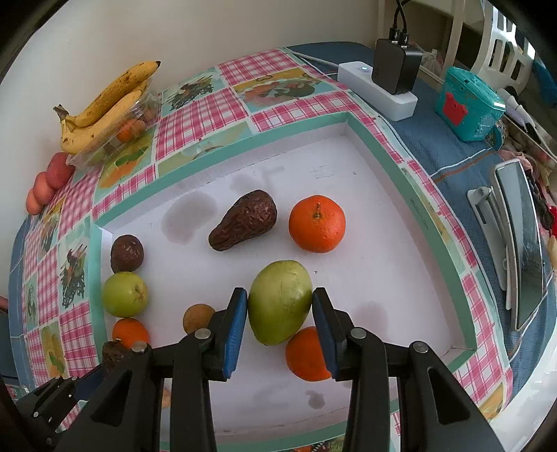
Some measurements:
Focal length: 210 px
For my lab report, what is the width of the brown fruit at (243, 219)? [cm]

2.7

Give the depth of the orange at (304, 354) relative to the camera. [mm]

107

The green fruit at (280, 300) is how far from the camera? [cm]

10.8

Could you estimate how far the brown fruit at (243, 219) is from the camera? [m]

0.142

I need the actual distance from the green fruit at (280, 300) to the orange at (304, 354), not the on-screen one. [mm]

35

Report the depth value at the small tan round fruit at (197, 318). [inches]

5.0

